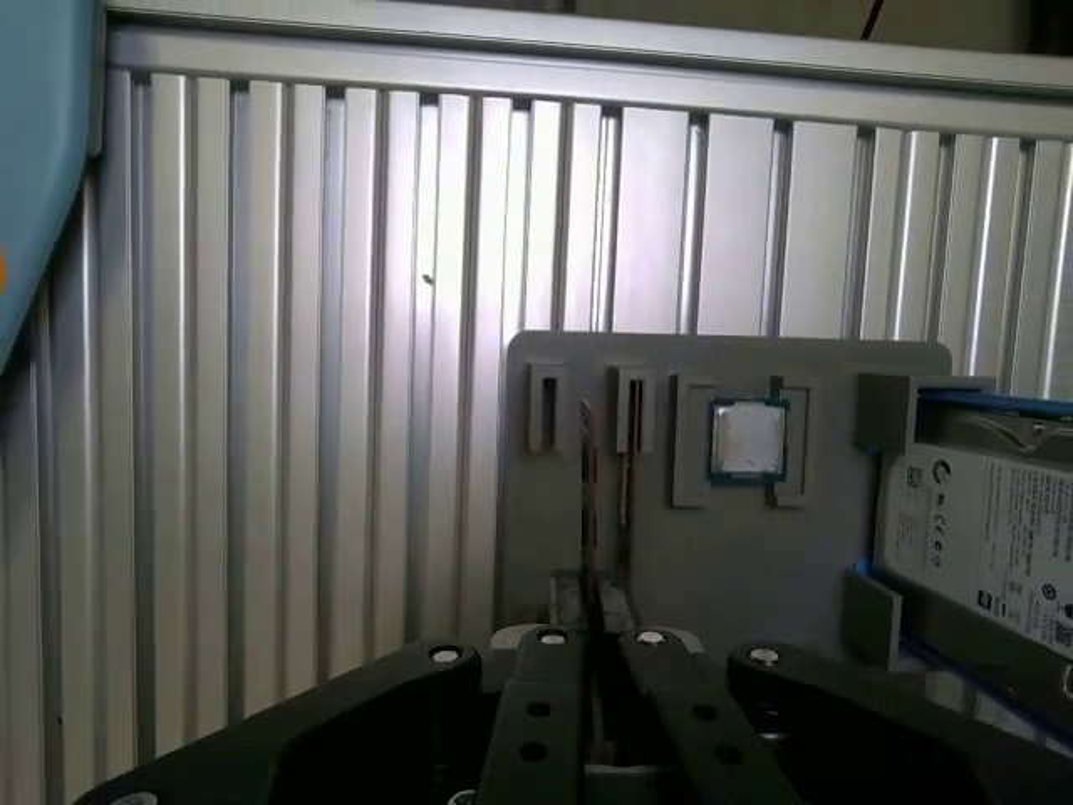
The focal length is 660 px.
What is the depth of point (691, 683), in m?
0.096
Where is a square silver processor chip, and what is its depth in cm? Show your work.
Location: (746, 428)
Edges: (711, 438), (785, 438)
Size in the image = 785 - 711 = 74 px
True size ≈ 3.3 cm
Depth = focal length * true size / size in the image = 660 * 3.3 / 74 = 29.4 cm
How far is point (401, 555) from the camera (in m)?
0.300
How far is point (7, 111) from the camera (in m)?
0.242
